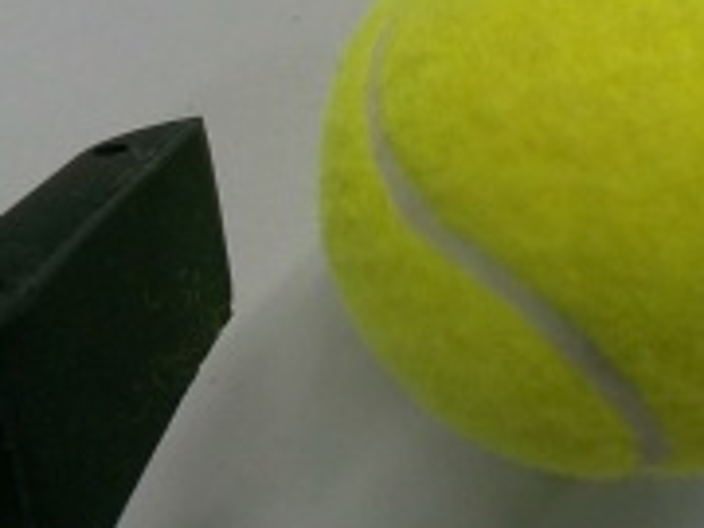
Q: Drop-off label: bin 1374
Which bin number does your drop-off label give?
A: Bin 1374
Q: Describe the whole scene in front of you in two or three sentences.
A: A bright yellow-green tennis ball with a pale curved seam fills much of the right side of the view, partly cut off by the edge. A dark, angular piece that looks like a gripper finger reaches in from the left. Both are seen against a plain pale grey surface.
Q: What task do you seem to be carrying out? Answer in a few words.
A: Probably reaching for a tennis ball
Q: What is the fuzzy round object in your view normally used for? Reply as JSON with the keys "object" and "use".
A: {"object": "tennis ball", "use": "being hit back and forth with rackets in a game of tennis"}
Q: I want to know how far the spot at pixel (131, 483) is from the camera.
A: 83 mm.
